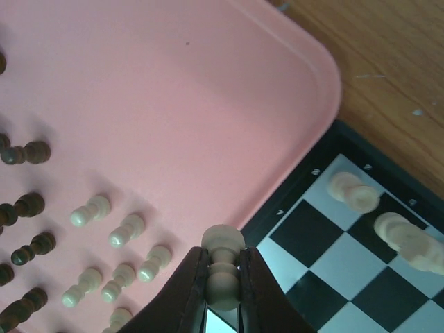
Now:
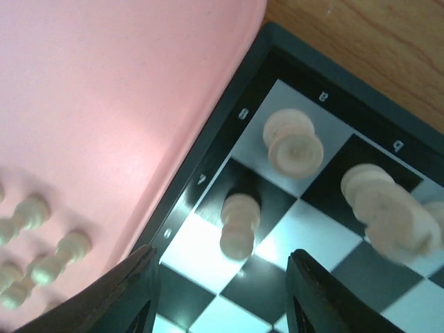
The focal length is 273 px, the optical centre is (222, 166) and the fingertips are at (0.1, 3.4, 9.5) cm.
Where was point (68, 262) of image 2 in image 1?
[159, 266]
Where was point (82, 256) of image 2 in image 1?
[167, 264]
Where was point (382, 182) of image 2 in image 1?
[406, 223]
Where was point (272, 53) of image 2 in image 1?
[338, 137]
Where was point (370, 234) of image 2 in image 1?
[402, 253]
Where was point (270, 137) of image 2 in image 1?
[338, 187]
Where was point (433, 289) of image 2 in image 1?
[435, 308]
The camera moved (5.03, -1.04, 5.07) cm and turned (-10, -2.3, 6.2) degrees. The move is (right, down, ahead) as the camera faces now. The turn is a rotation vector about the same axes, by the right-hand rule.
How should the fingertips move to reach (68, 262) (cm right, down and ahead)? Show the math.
Match in image 1: (159, 266)
Lens distortion: small
With the camera's turn undone = (159, 266) rotated by (10, 2.3, -6.2) degrees = (181, 219)
Parallax in x = 181 - 68 = 113 px
Pixels from centre = 181 - 222 = -41 px
Depth = (focal length * move right - pixels from centre * move ahead) / parallax = (273 * 5.03 - (-41) * 5.07) / 113 = (1373.19 - (-207.87)) / 113 = 1581.06 / 113 = 14.0 cm
Right of the camera = (x - centre x) * depth / focal length = (68 - 222) * 14.0 / 273 = -7.9 cm
Down from the camera = (y - centre y) * depth / focal length = (262 - 166) * 14.0 / 273 = 4.9 cm
Offset = (right, down, depth) - fingertips = (-7.9, 4.9, 14.0) - (0.1, 3.4, 9.5) = (-8.0, 1.5, 4.5) cm
Between the fingers? no
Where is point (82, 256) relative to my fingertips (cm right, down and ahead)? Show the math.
Match in image 1: (167, 264)
Lens distortion: small
With the camera's turn undone = (167, 264) rotated by (10, 2.3, -6.2) degrees = (188, 217)
Parallax in x = 188 - 82 = 106 px
Pixels from centre = 188 - 222 = -34 px
Depth = (focal length * move right - pixels from centre * move ahead) / parallax = (273 * 5.03 - (-34) * 5.07) / 106 = (1373.19 - (-172.38)) / 106 = 1545.57 / 106 = 14.6 cm
Right of the camera = (x - centre x) * depth / focal length = (82 - 222) * 14.6 / 273 = -7.5 cm
Down from the camera = (y - centre y) * depth / focal length = (256 - 166) * 14.6 / 273 = 4.8 cm
Offset = (right, down, depth) - fingertips = (-7.5, 4.8, 14.6) - (0.1, 3.4, 9.5) = (-7.6, 1.4, 5.1) cm
Between the fingers? no
